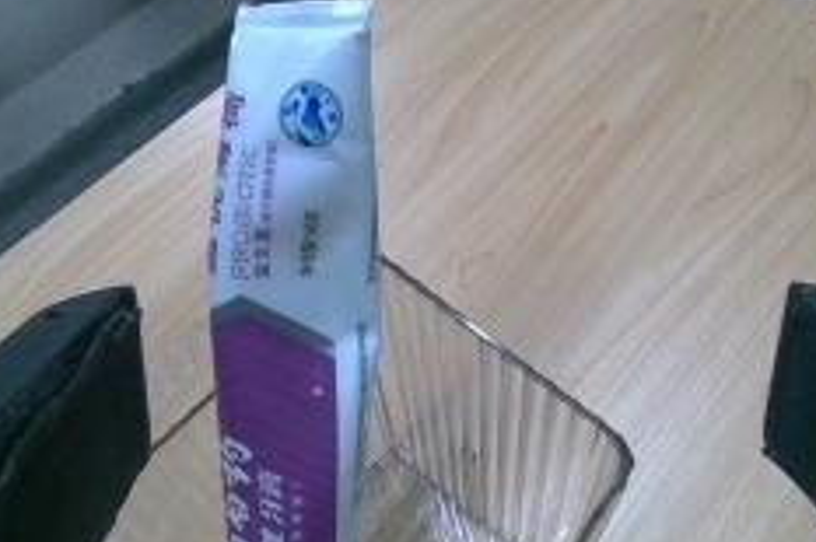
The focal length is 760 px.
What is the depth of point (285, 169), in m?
0.149
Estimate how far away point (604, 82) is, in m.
0.365
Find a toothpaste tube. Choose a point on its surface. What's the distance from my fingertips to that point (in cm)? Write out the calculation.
Where the fingertips would meet: at (440, 330), depth: about 11.4 cm
Toothpaste tube: at (295, 253), depth: about 15.7 cm
Ahead = object depth - fingertip depth = 15.7 - 11.4 = 4.3 cm
Right of the fingertips: about -2.6 cm
Down from the fingertips: about -1.3 cm
Total distance = sqrt(ahead^2 + right^2 + down^2) = sqrt(4.3^2 + (-2.6)^2 + (-1.3)^2) = 5.2 cm
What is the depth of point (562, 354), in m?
0.280
